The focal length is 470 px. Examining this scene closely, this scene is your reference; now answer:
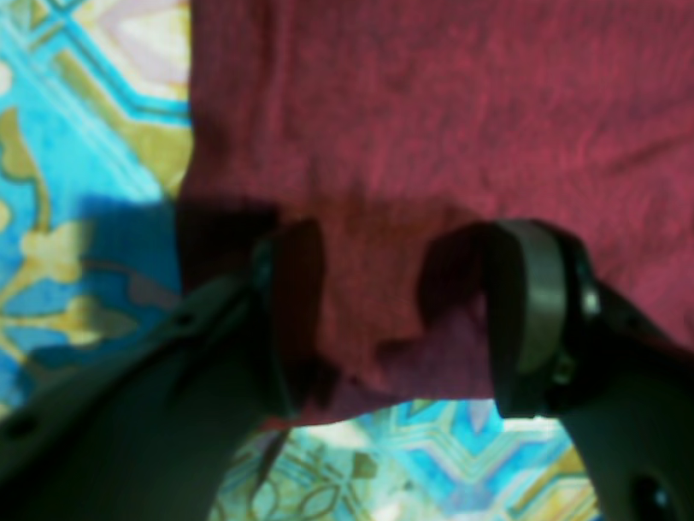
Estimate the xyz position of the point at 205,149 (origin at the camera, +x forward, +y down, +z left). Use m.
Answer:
(0.094, -0.021, 0.026)

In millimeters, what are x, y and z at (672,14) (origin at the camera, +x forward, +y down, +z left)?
(99, -57, -76)

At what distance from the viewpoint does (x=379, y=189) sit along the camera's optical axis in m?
0.098

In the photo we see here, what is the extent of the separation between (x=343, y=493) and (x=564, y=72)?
110 millimetres

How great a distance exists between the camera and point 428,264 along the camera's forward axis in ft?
0.330

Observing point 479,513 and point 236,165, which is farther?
point 479,513

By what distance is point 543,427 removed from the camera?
0.380 feet

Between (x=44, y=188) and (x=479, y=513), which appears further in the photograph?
(x=479, y=513)

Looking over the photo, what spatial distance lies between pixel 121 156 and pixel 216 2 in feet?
0.110

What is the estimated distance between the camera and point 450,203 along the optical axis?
0.099 metres

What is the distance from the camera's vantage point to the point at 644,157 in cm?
10.0

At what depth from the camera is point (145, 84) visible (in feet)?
0.309

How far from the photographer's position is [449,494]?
115 millimetres

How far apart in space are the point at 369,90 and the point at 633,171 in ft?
0.208

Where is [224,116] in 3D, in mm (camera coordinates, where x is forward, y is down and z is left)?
(92, -27, 22)

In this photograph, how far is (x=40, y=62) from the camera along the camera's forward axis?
0.092 meters

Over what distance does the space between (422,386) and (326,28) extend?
79 millimetres

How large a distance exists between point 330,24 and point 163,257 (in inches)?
2.25

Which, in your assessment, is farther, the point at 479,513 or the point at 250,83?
the point at 479,513

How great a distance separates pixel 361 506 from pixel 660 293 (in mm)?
91

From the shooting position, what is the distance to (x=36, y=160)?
0.095 m
